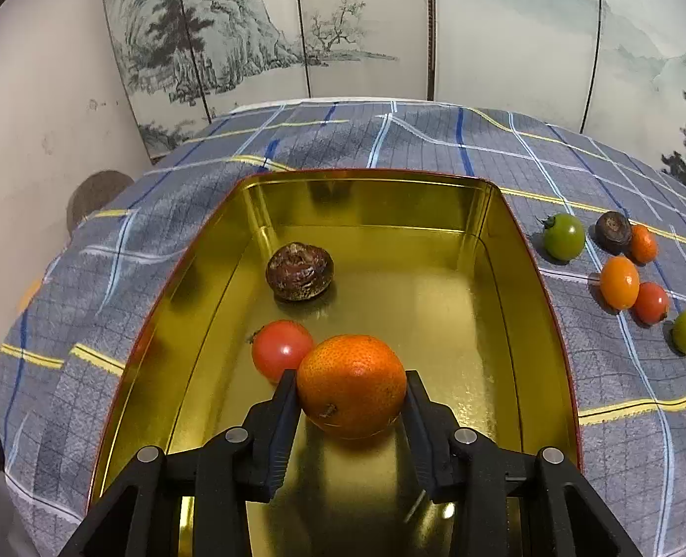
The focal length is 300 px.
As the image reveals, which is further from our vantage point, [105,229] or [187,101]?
[187,101]

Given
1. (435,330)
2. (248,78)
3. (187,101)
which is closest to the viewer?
(435,330)

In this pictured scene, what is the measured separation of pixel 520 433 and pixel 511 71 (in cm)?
90.8

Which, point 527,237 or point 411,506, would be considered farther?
point 527,237

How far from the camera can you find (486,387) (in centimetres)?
13.6

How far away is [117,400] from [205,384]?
0.059m

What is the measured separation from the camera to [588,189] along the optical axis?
0.269 m

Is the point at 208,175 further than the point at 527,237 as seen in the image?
Yes

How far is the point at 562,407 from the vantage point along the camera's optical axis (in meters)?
0.083

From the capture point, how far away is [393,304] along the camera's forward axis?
177mm

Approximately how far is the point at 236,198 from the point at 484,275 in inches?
6.77

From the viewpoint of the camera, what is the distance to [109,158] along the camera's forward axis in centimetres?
113.4

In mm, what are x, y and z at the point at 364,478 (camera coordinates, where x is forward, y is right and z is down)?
(112, 9, 88)

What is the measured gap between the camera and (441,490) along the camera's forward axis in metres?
0.057

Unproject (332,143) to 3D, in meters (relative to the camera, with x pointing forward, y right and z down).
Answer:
(0.287, -0.011, -0.138)

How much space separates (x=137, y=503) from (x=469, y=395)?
0.144 meters

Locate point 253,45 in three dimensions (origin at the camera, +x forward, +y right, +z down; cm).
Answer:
(87.1, -34.3, -90.2)

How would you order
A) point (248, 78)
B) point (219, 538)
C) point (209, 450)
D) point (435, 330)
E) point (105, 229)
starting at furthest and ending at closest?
1. point (248, 78)
2. point (105, 229)
3. point (435, 330)
4. point (209, 450)
5. point (219, 538)

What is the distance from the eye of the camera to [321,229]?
0.737 feet

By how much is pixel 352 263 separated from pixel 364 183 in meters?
0.055

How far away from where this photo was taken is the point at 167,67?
0.946 meters

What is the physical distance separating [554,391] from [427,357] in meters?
0.071

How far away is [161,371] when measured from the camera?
12.4 cm
